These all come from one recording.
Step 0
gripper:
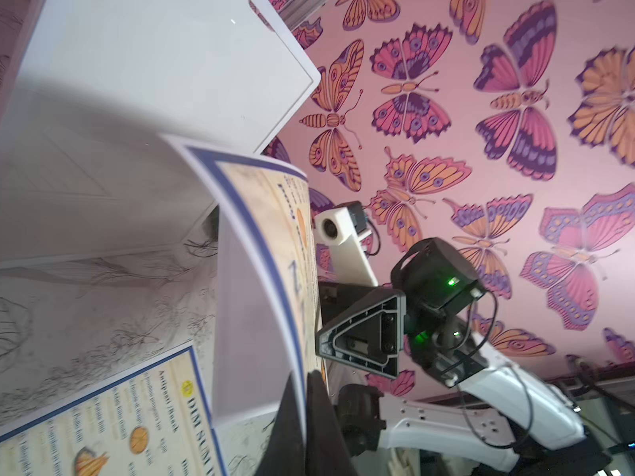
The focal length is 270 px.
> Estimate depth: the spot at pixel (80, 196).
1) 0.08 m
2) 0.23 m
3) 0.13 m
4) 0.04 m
2)
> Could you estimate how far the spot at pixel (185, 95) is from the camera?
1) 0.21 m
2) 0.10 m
1)
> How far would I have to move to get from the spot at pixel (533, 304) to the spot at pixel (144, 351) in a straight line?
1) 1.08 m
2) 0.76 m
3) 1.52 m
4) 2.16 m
2)
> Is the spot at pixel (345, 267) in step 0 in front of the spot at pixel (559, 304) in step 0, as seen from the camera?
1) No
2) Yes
2)
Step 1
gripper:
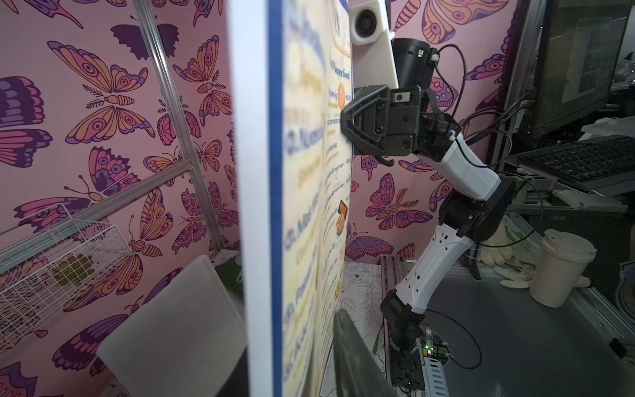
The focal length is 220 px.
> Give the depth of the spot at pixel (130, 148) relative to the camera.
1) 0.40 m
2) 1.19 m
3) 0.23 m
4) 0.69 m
4)
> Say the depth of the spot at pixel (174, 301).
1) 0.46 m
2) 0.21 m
1)
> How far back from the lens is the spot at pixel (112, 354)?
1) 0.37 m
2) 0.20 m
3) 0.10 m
1)
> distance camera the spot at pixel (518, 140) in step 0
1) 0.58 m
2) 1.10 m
1)
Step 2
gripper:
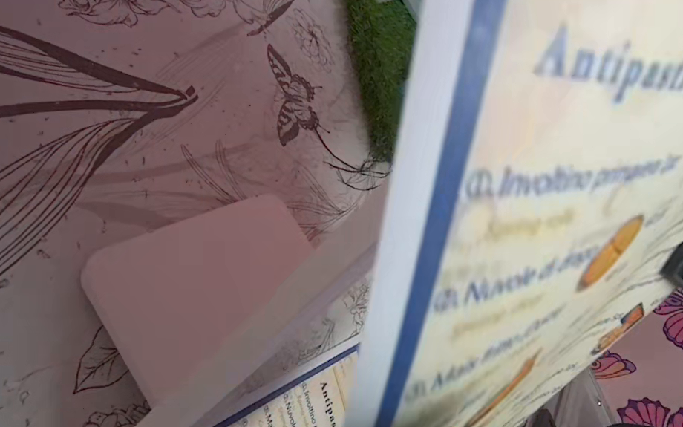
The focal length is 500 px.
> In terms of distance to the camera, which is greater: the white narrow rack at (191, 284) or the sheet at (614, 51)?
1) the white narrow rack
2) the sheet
1)
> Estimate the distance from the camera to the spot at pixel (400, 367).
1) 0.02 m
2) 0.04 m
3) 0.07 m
3)
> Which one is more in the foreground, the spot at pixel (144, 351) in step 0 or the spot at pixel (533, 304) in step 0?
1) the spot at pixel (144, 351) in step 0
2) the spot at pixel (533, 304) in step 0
1)
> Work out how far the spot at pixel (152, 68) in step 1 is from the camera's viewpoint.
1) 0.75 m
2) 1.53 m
1)
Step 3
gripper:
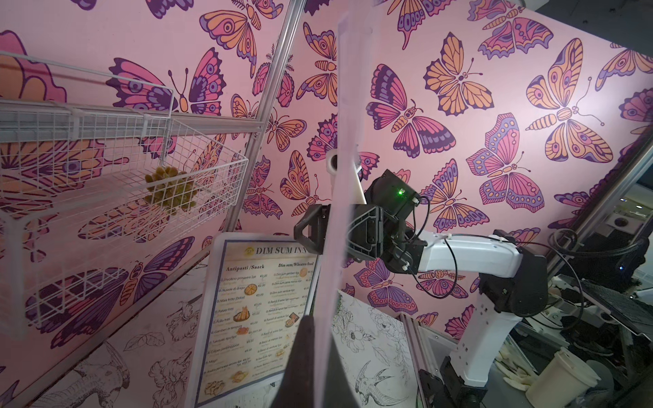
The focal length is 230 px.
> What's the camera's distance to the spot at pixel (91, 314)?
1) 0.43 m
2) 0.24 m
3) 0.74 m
1)
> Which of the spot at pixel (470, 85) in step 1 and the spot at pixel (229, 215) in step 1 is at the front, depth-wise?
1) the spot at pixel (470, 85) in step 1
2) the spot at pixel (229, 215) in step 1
1)
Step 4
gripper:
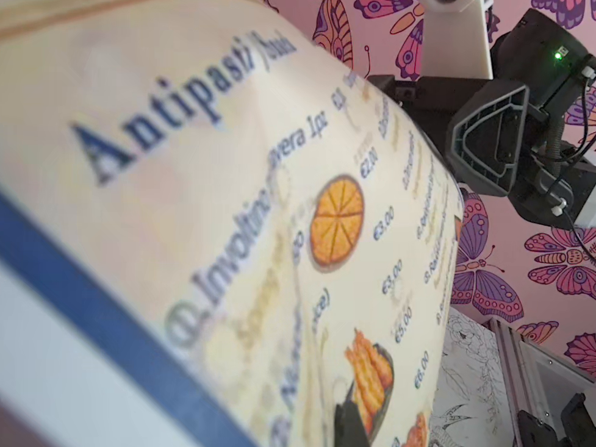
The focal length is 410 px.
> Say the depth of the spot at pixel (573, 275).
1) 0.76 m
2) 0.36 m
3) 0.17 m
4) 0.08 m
1)
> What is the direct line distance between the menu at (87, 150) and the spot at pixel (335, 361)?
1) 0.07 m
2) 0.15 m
1)
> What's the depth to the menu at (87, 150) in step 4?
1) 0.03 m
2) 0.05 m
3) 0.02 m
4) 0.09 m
2)
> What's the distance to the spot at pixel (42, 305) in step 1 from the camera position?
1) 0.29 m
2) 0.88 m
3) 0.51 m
3)
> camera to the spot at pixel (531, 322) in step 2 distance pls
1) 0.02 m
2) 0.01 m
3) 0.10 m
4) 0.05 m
3)
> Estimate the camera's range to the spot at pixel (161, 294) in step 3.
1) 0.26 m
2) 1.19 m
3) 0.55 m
3)
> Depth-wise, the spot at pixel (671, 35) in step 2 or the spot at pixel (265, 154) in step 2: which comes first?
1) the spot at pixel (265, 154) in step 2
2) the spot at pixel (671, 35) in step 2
2)
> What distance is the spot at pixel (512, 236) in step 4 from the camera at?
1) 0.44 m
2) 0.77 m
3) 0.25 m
2)
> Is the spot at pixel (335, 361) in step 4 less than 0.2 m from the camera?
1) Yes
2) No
1)
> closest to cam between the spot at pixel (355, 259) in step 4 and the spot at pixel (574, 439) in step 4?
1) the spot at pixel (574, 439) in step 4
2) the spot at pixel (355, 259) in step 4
2)
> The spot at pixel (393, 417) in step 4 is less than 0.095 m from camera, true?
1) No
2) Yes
1)
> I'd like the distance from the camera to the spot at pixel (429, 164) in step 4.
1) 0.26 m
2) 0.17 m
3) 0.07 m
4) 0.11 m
2)
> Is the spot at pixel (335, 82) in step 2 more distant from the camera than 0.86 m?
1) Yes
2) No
2)
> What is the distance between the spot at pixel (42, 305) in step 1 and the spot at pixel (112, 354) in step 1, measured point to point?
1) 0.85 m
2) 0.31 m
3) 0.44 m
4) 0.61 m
2)
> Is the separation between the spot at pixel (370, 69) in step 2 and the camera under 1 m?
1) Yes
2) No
1)
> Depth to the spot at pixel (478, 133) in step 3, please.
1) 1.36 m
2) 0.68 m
2)
